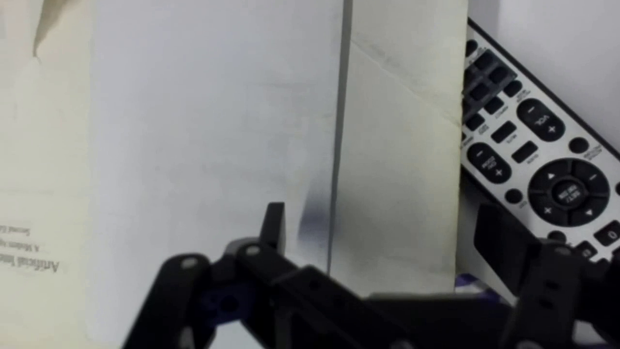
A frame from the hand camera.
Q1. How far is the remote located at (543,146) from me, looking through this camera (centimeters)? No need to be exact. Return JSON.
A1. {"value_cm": 16}

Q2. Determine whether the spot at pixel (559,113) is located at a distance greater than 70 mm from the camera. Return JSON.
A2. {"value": true}

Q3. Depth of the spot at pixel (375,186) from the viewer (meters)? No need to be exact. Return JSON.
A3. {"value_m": 0.17}

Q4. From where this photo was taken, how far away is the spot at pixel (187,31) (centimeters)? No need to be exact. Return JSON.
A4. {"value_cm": 17}

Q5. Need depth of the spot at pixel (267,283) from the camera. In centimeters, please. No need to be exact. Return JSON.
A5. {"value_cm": 10}

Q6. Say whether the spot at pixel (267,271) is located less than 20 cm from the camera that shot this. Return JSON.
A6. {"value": true}

